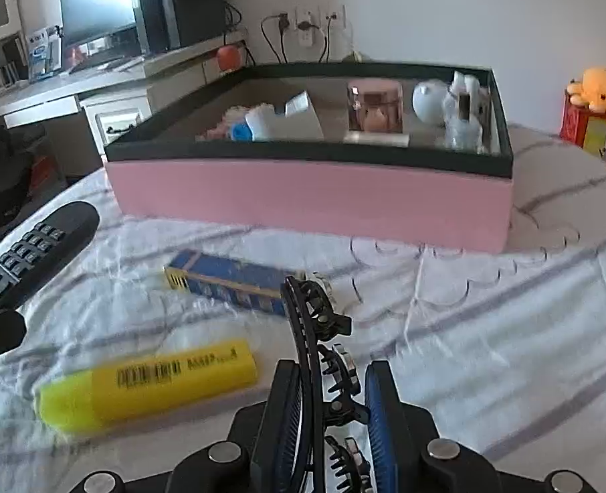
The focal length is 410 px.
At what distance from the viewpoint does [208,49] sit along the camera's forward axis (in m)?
1.177

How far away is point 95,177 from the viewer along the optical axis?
38.0 centimetres

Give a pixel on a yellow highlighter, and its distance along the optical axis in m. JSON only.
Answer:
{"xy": [151, 388], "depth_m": 0.154}

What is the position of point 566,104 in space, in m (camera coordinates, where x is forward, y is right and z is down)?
(1.029, 0.800, -0.454)

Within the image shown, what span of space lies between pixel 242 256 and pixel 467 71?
29.2 centimetres

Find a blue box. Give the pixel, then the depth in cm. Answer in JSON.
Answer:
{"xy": [231, 280], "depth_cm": 20.5}

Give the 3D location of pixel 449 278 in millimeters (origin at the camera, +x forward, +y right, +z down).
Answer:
(202, 75, 16)

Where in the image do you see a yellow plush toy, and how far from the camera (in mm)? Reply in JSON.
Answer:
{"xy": [601, 90], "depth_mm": 837}

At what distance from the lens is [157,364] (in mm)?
164

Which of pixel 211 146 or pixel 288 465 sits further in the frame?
pixel 211 146

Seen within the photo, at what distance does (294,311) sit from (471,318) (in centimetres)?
9.3

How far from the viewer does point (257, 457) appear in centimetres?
7.6

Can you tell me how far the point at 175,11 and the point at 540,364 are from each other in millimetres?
1265

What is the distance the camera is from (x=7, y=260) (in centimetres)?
16.7

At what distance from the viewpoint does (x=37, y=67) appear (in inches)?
67.14

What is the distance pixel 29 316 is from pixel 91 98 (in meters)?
1.082

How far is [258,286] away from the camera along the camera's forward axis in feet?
0.655

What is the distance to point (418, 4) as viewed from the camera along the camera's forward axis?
108.1 centimetres

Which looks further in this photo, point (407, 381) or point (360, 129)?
point (360, 129)
